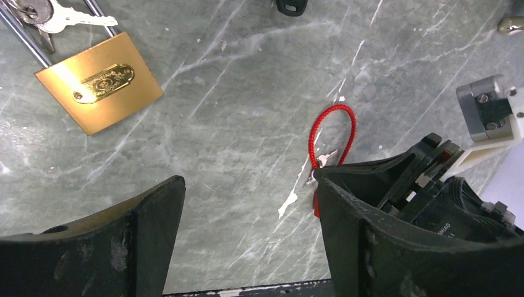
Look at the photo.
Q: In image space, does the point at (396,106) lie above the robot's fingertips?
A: yes
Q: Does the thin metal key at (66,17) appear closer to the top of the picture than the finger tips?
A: yes
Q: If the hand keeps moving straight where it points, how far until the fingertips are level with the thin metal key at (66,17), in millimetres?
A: 74 mm
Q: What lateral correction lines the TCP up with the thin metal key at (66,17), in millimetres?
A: left: 108 mm
